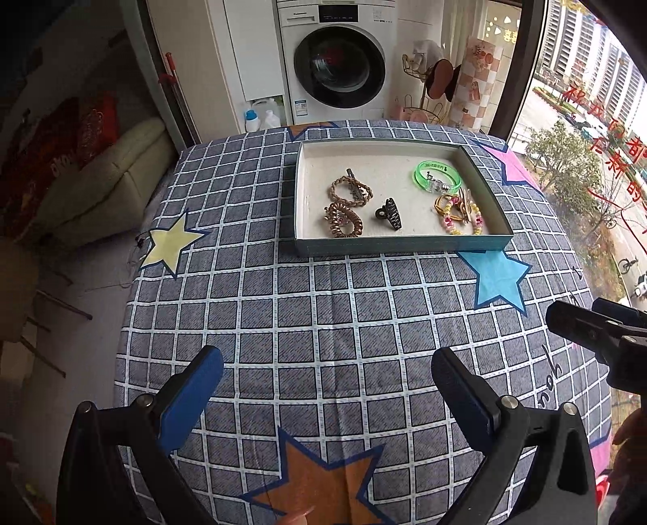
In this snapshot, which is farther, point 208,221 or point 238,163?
point 238,163

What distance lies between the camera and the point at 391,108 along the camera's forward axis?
1203 millimetres

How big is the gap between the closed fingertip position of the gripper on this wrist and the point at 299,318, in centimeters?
13.5

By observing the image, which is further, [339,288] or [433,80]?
[433,80]

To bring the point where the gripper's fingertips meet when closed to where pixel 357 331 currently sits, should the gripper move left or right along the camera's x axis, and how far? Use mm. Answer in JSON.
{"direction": "right", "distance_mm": 32}

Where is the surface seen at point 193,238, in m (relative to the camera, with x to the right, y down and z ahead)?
(-0.193, -0.055, 0.324)

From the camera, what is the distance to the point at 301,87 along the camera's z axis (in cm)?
108.7

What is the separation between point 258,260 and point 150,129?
44.54 inches

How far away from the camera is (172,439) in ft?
0.20

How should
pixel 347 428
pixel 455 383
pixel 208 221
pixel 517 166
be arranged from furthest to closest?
1. pixel 517 166
2. pixel 208 221
3. pixel 347 428
4. pixel 455 383

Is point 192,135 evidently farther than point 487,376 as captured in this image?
Yes

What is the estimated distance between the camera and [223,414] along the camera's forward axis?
21.3cm

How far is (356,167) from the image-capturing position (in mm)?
369

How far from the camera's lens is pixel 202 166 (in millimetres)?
409

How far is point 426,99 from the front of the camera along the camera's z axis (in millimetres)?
1099

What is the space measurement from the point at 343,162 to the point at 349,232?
0.15 metres

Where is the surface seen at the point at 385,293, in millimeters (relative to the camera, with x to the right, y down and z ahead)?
(66, 20, 270)

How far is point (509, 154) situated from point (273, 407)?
658 mm

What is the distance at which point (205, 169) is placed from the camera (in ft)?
1.32

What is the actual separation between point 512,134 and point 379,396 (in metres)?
1.39

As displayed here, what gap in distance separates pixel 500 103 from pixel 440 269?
1212 mm

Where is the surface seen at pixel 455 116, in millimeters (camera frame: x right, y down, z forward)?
(597, -742, 867)

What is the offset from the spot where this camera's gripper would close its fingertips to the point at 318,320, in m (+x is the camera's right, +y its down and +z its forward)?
(-0.008, 0.011, 0.129)

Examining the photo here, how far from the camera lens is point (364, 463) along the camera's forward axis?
0.19m

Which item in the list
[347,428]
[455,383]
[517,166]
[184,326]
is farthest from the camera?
[517,166]

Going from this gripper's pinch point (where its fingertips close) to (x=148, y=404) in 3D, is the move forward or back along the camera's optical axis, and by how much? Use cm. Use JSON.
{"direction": "back", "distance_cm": 6.8}

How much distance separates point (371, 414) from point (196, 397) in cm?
18.1
